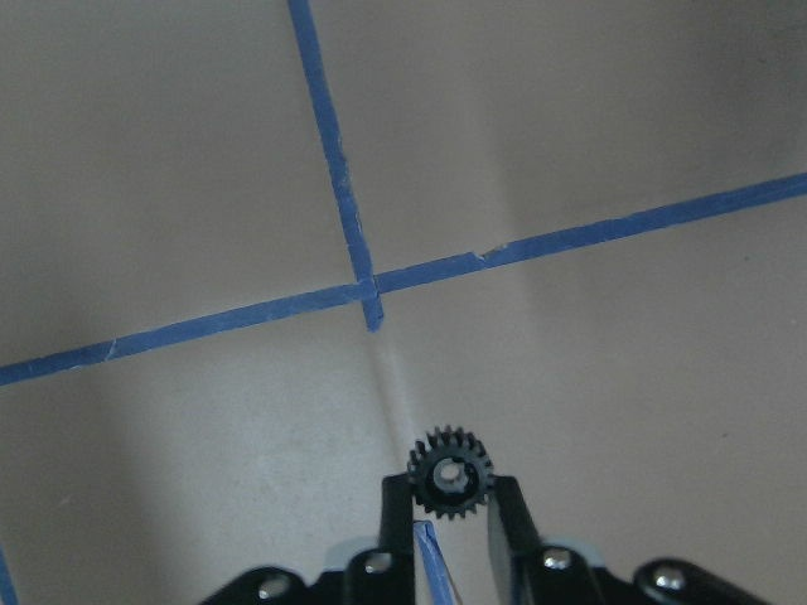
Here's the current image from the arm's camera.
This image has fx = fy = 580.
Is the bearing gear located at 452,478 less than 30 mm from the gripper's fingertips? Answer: yes
